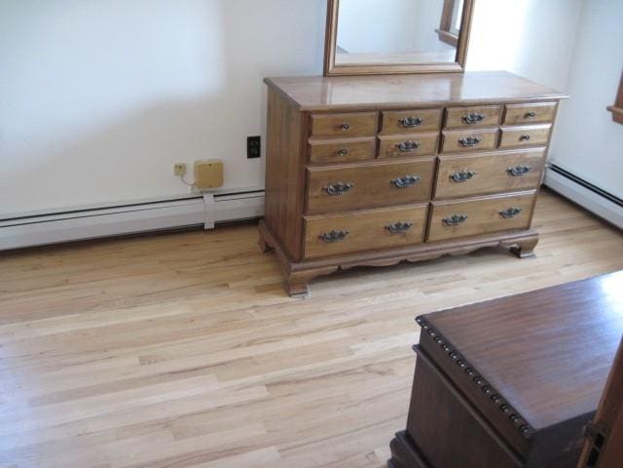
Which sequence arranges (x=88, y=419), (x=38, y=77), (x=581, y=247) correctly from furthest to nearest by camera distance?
(x=581, y=247), (x=38, y=77), (x=88, y=419)

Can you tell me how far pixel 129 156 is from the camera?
9.62ft

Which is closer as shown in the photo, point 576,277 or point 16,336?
point 16,336

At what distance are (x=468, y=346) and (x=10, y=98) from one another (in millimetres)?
2090

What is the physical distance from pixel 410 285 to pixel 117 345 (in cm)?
124

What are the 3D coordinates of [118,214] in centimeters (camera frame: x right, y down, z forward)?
(-88, -9, 299)

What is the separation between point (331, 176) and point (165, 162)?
87 centimetres

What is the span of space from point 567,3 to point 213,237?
2270mm

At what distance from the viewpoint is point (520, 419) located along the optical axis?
1.34 m

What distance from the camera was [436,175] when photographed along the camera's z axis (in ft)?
9.09

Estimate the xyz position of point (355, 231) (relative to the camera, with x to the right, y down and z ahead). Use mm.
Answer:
(184, -10, 2727)

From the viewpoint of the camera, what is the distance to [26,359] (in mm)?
2275

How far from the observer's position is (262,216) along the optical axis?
130 inches

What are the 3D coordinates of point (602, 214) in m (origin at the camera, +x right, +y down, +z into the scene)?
(1.57, -0.10, 3.53)

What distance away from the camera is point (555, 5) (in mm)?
3514

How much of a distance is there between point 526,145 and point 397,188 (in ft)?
2.11

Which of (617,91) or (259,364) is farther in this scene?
(617,91)

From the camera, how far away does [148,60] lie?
9.14ft

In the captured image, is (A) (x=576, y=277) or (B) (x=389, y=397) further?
(A) (x=576, y=277)

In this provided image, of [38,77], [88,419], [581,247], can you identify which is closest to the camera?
[88,419]

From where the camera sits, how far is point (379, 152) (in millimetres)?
2621

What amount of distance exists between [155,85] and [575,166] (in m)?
2.38

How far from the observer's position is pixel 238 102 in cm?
302
